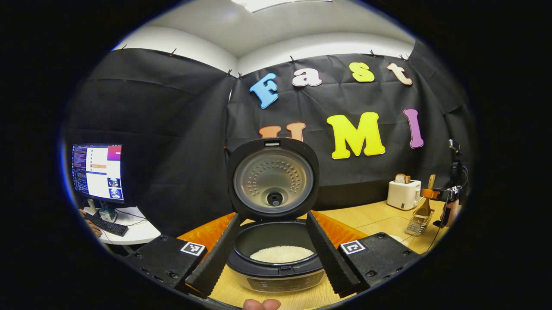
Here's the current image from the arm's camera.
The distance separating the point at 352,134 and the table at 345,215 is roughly 50.5 cm.
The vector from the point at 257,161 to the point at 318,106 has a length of 67.8 cm.
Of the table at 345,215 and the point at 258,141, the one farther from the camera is the table at 345,215.
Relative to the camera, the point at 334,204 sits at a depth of 70.9 cm.
